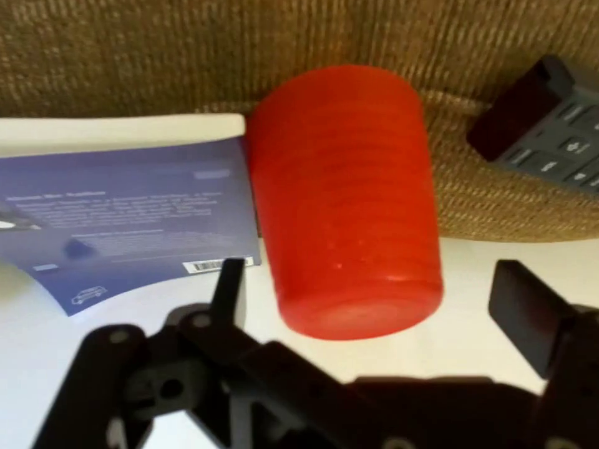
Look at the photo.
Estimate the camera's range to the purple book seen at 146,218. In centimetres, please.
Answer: Depth: 22.0 centimetres.
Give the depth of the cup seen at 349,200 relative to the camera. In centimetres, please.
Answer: Roughly 15.2 centimetres from the viewpoint.
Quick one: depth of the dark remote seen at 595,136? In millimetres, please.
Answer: Estimated at 176 millimetres.
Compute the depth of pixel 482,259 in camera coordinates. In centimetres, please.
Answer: 37.5 centimetres or so.
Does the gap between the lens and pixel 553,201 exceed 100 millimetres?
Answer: Yes
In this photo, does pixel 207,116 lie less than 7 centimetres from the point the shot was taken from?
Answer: No
